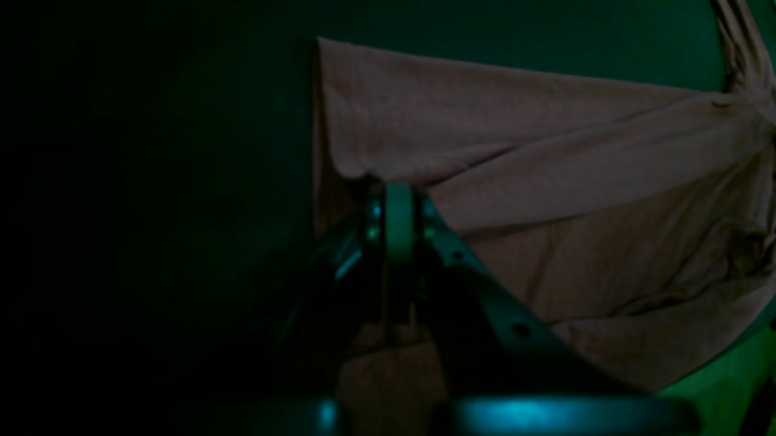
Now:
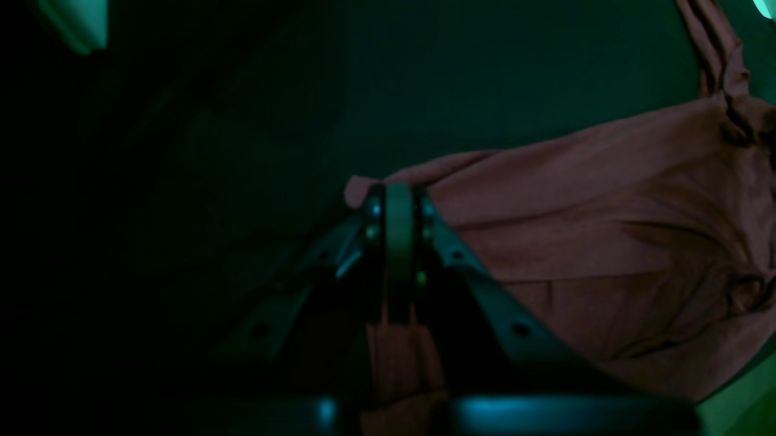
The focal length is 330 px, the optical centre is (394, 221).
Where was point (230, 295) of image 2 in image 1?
[99, 193]
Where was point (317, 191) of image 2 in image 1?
[248, 56]
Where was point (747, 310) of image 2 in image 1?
[746, 274]
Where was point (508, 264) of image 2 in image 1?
[503, 191]
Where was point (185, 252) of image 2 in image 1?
[25, 119]
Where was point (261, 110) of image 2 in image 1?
out of view
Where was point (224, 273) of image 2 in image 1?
[90, 159]
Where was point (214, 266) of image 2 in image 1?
[73, 147]
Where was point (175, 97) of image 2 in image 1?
out of view
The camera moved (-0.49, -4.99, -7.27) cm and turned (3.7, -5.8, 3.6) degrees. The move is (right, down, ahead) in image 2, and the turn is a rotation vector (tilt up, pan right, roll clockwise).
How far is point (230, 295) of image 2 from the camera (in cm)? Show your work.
In image 1: (99, 193)
Lens distortion: small
Without the rotation = (99, 193) rotated by (-3.7, 5.8, -3.6) degrees = (154, 232)
Disparity in x = 154 - 230 = -76 px
Pixels from centre = 154 - 394 = -240 px
Depth = (focal length * move right - pixels from centre * move ahead) / disparity = (330 * (-0.49) - (-240) * (-7.27)) / (-76) = (-161.7 - 1744.8) / (-76) = -1906.5 / (-76) = 25.1 cm
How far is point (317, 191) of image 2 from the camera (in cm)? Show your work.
In image 1: (248, 56)
Lens distortion: small
Without the rotation = (248, 56) rotated by (-3.7, 5.8, -3.6) degrees = (281, 95)
Disparity in y = 95 - 191 = -96 px
Pixels from centre = 95 - 221 = -126 px
Depth = (focal length * move down - pixels from centre * move ahead) / disparity = (330 * (-4.99) - (-126) * (-7.27)) / (-96) = (-1646.7 - 916.02) / (-96) = -2562.72 / (-96) = 26.7 cm
